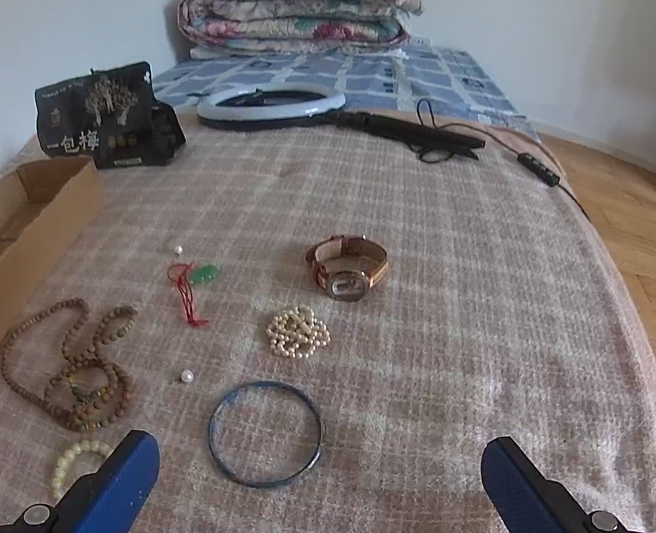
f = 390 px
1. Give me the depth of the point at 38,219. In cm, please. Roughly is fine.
29 centimetres
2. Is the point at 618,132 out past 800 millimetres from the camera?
yes
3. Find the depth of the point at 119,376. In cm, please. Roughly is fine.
24 centimetres
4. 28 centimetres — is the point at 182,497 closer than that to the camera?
yes
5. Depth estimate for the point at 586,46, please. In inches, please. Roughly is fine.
49 inches
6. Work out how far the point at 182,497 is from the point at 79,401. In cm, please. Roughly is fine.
11 centimetres
